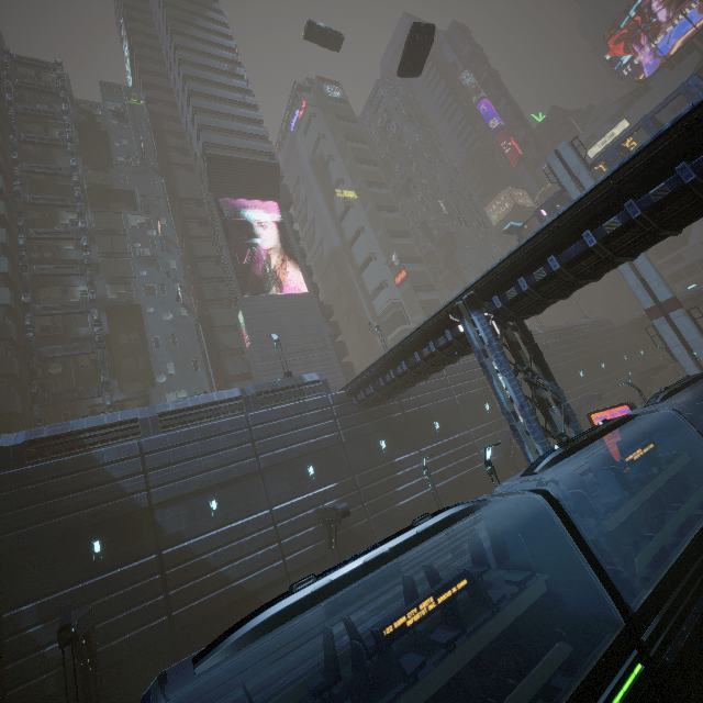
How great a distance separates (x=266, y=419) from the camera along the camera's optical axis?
23.2 m

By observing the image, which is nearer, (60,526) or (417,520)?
(417,520)

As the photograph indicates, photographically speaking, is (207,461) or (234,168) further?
(234,168)

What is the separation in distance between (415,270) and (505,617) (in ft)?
200

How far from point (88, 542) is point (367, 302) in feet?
181

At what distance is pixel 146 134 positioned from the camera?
146 feet

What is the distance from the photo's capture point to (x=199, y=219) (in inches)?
1766

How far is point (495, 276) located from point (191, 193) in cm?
4422

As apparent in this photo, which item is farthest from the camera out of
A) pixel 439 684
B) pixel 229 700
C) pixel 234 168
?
pixel 234 168

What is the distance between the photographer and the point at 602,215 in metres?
11.4

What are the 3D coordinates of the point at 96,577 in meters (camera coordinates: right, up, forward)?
(-12.29, -10.87, 16.92)

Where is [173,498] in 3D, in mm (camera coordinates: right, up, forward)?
(-9767, -8024, 19234)

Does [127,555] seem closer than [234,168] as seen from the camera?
Yes

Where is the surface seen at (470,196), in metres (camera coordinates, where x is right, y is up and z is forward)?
(26.38, 34.41, 77.81)

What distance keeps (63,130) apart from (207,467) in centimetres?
4419

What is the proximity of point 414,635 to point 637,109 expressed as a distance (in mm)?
113363

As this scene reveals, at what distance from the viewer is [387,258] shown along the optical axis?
212ft

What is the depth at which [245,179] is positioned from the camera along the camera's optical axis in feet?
146

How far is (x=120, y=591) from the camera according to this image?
662 inches

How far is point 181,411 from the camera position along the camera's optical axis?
21766mm

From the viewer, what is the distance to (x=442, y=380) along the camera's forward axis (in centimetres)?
3158

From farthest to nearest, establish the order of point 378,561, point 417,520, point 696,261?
point 696,261 > point 417,520 > point 378,561

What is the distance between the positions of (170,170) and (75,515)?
4350cm
